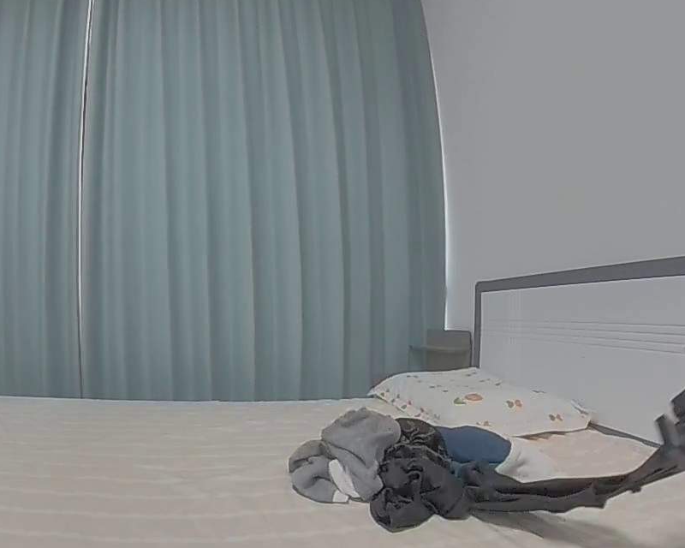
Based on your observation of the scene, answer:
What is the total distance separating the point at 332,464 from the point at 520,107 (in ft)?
4.71

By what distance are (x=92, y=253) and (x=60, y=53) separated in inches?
41.15

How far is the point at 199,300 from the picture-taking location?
186.4 cm

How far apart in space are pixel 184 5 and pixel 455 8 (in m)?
1.27

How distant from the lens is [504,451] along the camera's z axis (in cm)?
79.5

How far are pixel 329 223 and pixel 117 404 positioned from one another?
1.20 metres

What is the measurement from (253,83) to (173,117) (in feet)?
1.34

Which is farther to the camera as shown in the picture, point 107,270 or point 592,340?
point 107,270

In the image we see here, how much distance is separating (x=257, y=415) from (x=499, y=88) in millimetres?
1521

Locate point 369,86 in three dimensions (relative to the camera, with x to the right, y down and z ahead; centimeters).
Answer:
(16.2, -91.2, 219.8)

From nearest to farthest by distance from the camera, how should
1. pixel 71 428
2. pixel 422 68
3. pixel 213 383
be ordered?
pixel 71 428, pixel 213 383, pixel 422 68

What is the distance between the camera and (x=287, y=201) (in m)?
2.01

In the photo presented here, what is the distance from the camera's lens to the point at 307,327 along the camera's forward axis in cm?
198.8

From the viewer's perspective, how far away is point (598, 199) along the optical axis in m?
1.27

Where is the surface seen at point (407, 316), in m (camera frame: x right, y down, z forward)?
(0.310, 0.195, 2.171)

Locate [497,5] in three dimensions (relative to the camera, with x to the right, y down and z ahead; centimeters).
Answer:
(65.1, -104.4, 168.3)

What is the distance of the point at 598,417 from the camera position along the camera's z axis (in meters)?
1.17

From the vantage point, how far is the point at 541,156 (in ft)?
5.02

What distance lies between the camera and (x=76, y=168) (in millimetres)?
1766

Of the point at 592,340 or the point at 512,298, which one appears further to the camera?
the point at 512,298

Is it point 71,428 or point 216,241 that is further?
point 216,241

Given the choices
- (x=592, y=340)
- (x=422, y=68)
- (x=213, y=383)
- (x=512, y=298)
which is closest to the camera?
(x=592, y=340)

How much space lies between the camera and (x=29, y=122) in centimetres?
172.1
